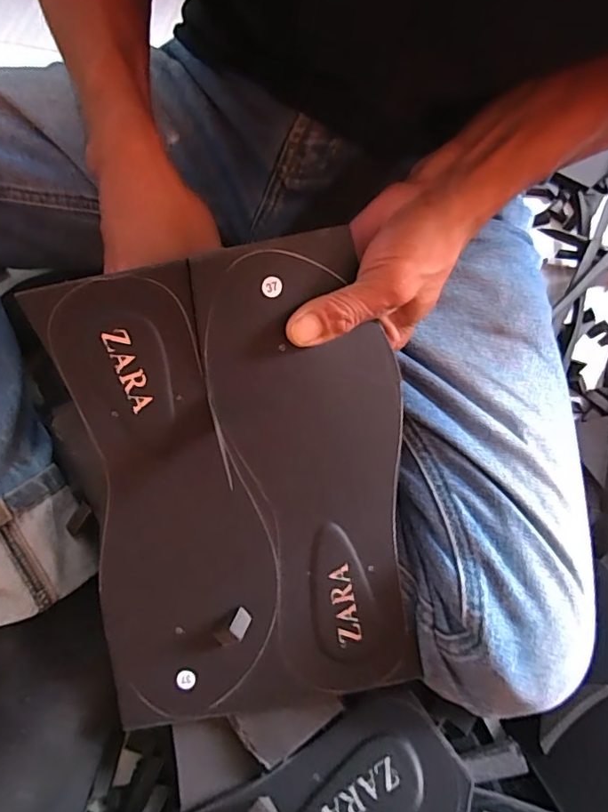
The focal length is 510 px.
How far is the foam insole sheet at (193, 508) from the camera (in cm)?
28.2
